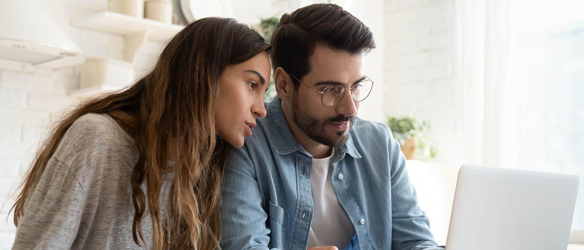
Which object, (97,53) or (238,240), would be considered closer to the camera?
(238,240)

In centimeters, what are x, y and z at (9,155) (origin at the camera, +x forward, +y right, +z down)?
(219, -119, 13)

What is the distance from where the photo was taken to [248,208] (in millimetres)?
1229

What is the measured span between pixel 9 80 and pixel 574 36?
2.70m

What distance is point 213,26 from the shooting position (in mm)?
1198

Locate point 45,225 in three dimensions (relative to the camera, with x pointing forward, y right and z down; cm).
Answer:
(89, -42, 17)

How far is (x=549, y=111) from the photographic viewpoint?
272 centimetres

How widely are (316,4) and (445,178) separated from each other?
1.05m

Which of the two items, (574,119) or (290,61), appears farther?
(574,119)

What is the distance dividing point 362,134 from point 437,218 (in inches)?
28.7

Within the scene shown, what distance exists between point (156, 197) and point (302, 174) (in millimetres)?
488

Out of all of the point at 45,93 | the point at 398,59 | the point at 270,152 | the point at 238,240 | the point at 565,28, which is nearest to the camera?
the point at 238,240

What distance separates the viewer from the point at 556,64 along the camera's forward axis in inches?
107

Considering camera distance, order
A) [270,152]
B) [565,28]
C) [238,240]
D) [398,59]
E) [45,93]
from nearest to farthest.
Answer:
[238,240] < [270,152] < [45,93] < [565,28] < [398,59]

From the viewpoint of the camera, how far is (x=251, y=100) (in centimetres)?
122

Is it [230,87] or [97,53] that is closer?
[230,87]

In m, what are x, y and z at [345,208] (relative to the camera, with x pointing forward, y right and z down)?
(1.41, 0.15, 0.23)

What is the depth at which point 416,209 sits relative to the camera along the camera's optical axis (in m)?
1.50

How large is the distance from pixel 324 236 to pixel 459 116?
76.5 inches

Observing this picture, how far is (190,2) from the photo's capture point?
2582 millimetres

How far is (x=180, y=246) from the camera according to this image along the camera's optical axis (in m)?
1.18

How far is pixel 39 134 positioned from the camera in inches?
89.6

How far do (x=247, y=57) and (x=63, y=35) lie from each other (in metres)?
1.15
